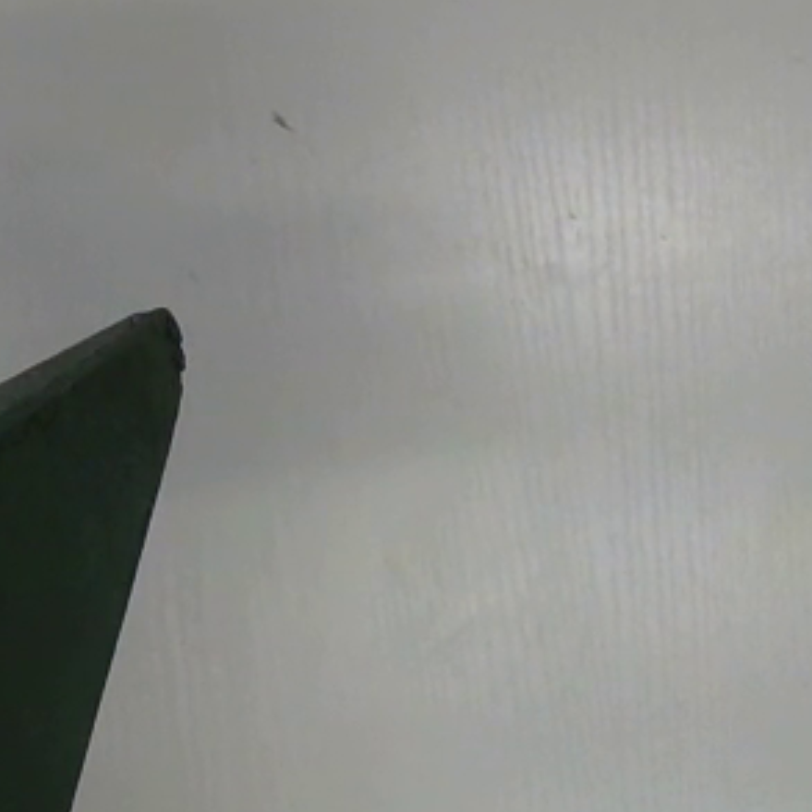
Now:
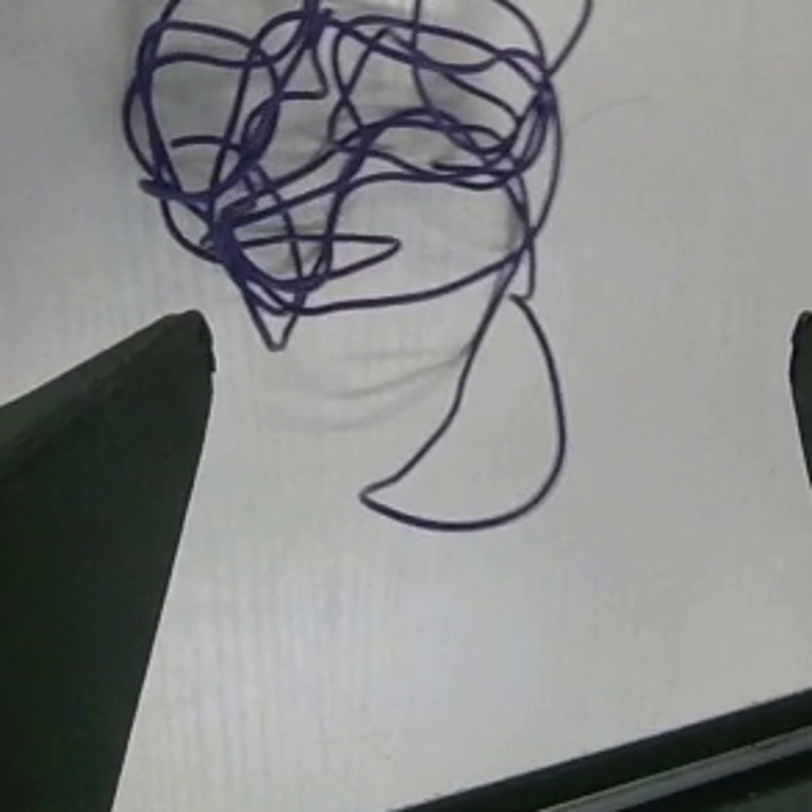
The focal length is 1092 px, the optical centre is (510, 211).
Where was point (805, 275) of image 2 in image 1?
out of view
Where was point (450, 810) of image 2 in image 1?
out of view
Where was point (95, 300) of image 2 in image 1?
[412, 461]
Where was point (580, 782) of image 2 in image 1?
out of view
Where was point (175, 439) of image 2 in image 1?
on the gripper
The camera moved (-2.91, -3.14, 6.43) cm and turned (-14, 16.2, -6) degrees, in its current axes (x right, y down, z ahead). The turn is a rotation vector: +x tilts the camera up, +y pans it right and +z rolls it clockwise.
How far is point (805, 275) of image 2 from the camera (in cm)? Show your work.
Match in image 1: out of view, so can't triangulate
Depth ≈ 32.1 cm
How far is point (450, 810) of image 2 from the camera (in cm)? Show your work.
Match in image 1: out of view, so can't triangulate
Depth ≈ 32.6 cm
